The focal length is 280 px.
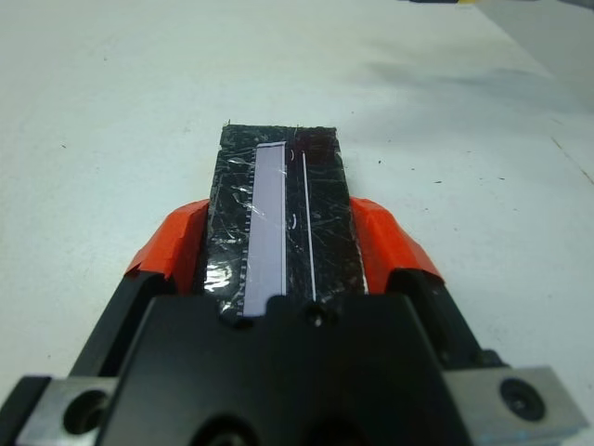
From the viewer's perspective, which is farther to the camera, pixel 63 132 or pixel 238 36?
pixel 238 36

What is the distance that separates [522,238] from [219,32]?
0.279m

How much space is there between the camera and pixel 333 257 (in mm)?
101

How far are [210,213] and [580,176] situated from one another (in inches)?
7.83

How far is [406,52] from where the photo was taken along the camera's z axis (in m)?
0.235

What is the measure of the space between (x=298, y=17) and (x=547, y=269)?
30.0 cm

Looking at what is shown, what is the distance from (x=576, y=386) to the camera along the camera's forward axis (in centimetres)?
8.9

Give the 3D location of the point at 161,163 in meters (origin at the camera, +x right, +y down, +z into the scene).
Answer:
(-0.063, -0.037, 0.148)

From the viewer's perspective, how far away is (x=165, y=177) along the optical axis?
14.2 cm

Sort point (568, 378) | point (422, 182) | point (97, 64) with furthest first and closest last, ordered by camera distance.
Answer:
point (97, 64) > point (422, 182) > point (568, 378)

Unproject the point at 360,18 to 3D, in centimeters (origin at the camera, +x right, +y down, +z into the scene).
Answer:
(8.1, -21.9, 28.1)

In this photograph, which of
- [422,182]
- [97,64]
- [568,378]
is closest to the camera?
[568,378]

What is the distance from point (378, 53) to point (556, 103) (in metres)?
0.135

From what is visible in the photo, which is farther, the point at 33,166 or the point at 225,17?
the point at 225,17

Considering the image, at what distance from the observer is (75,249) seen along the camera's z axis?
0.382 ft

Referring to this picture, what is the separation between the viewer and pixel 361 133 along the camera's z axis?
16.6cm

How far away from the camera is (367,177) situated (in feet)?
0.475

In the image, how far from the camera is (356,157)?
6.07 inches

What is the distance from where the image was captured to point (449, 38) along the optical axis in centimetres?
25.6

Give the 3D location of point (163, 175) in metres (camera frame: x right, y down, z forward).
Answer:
(-0.060, -0.031, 0.143)

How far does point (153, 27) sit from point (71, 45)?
0.073 meters

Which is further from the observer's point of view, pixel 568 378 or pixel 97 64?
pixel 97 64

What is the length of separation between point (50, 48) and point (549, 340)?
0.381m
